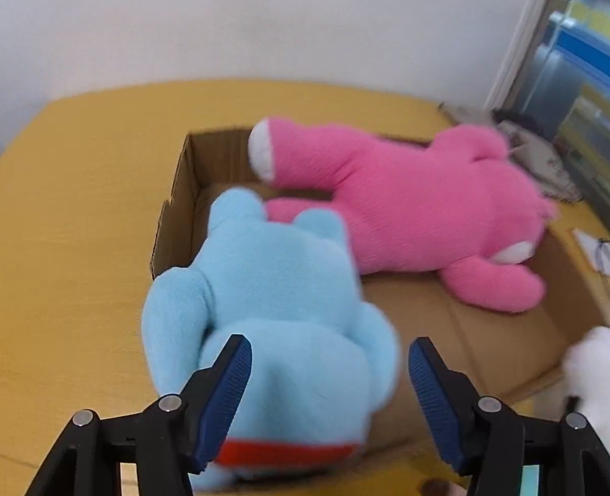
What distance separates the surface at x=66, y=178 from the camera? A rough figure will do. -> 379 mm
how far between the surface at x=242, y=296 and the surface at x=66, y=178
A rough figure will do. -> 415 mm
camera to the surface at x=344, y=134 distance pls
A rough figure will do. -> 306 mm
Depth of the surface at x=491, y=134 from the viewer? A rough figure will do. -> 354 mm
